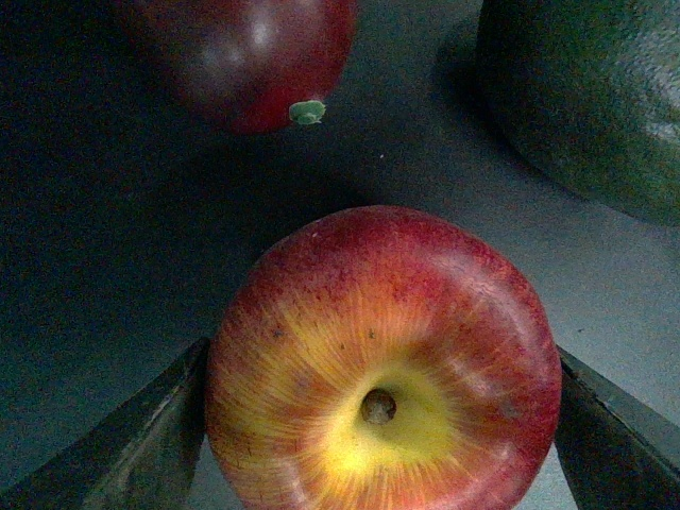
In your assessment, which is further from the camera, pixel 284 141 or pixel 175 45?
pixel 284 141

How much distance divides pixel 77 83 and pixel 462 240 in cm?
12.9

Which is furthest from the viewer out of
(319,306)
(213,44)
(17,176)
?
(17,176)

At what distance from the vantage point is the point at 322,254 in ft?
0.246

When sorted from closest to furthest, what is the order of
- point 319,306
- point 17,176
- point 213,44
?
point 319,306
point 213,44
point 17,176

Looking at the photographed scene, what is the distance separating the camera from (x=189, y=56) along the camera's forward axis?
95 millimetres

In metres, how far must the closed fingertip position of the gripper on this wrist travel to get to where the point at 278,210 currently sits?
0.060

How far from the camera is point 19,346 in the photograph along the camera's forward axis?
0.128 metres

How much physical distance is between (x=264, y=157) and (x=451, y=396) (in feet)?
0.312

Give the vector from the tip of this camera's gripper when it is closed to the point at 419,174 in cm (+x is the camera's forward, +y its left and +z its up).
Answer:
(4.1, -1.9, 5.1)

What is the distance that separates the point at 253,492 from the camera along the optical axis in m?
0.076

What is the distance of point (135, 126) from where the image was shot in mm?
133

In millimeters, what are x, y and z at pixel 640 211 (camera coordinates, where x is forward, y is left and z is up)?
(109, -78, 12)

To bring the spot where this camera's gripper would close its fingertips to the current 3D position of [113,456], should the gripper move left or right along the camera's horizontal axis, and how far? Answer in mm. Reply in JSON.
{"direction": "left", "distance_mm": 42}

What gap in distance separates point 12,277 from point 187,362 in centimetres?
8.4

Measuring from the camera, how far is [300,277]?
7.4 cm

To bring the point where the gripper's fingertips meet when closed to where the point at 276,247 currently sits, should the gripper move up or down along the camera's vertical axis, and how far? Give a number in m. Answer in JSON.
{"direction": "up", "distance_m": 0.025}

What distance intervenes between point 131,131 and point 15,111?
0.035 metres

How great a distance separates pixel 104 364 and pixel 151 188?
0.186 feet

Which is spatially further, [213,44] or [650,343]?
[650,343]

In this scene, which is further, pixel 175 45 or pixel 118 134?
pixel 118 134

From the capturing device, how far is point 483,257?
0.078 metres

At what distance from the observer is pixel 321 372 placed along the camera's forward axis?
7.2 centimetres

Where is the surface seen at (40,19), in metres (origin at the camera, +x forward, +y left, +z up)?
(0.131, 0.094, 0.075)

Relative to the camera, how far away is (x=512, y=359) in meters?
0.073

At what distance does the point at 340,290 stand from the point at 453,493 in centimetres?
4.1

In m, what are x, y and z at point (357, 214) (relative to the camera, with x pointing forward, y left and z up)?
(0.082, -0.003, 0.009)
